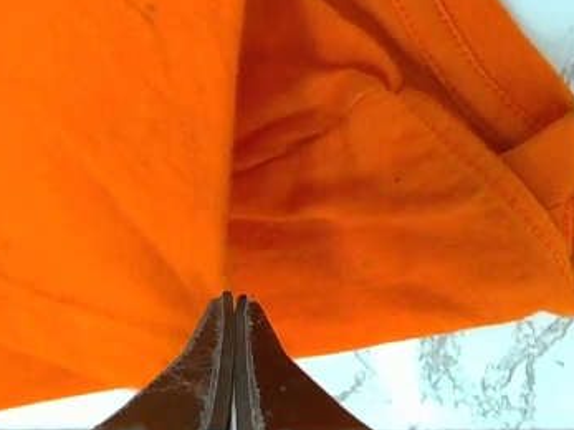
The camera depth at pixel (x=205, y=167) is 8 inches.
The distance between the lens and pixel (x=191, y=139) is 8 inches.
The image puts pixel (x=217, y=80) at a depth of 7 inches.
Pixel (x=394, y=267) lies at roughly 7 inches from the camera.
